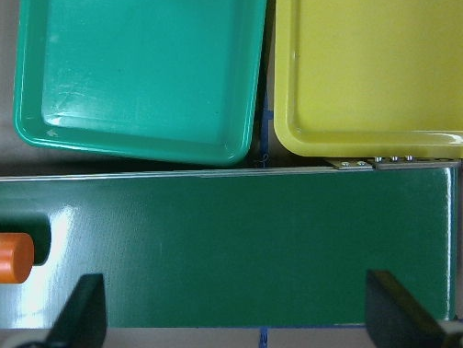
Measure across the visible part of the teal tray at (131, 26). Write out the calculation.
Real size ≈ 25.0 cm
Edge pixels: (20, 17), (261, 37)
Apparent size = sqrt((261 - 20)^2 + (37 - 17)^2) = 242 px
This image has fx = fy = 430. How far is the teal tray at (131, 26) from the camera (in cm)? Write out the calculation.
Depth = focal length * real size / apparent size = 430 * 25.0 / 242 = 44.4 cm
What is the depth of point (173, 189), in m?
0.405
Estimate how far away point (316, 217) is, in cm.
40.1
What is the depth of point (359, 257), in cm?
40.2
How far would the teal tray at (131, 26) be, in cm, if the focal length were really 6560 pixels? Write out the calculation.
Depth = focal length * real size / apparent size = 6560 * 25.0 / 242 = 677.7 cm
